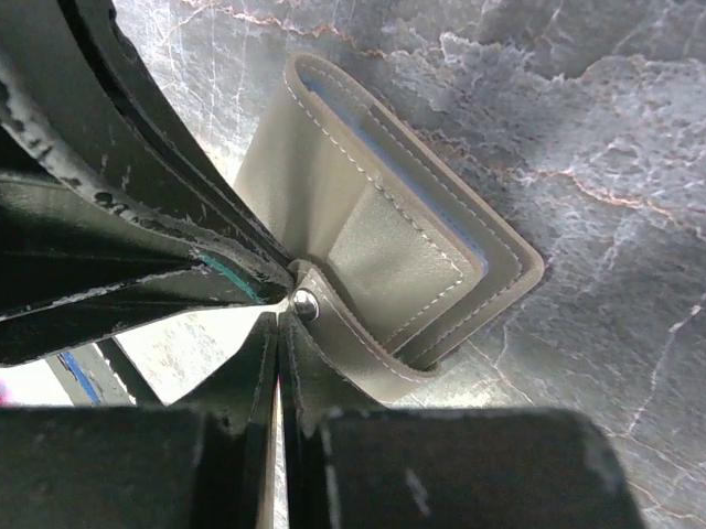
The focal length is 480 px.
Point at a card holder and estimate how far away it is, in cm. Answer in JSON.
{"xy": [417, 258], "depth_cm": 10.7}
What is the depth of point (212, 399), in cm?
8.0
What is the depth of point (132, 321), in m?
0.120
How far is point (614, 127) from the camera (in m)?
0.089
